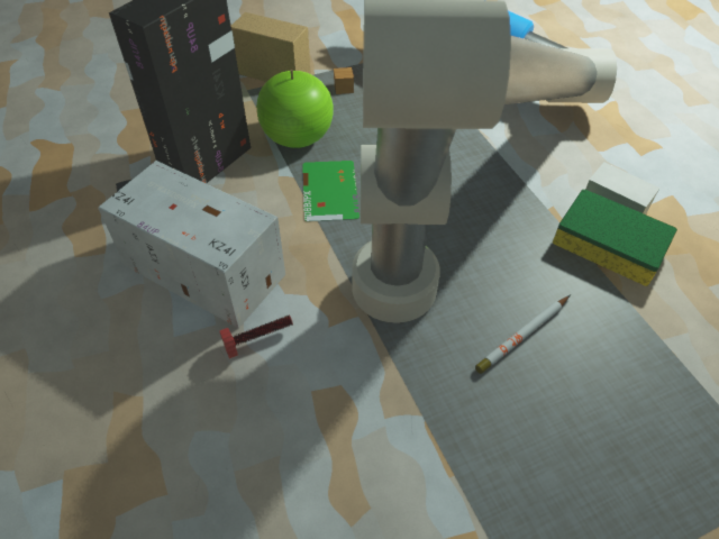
### What's the spatial distance between the box located at column 270, row 46 and the card located at column 329, row 191 (mm)?
206 mm

### What's the spatial distance between the spot at column 424, row 134 and the block located at column 622, row 188 (mm)?
353 mm

### What's the spatial distance between the cube located at column 344, row 81 and the spot at column 194, row 126 (mm)?
214 mm

### What's the spatial distance between the spot at column 248, row 283 and the spot at column 558, row 71 (mm)?
291 mm

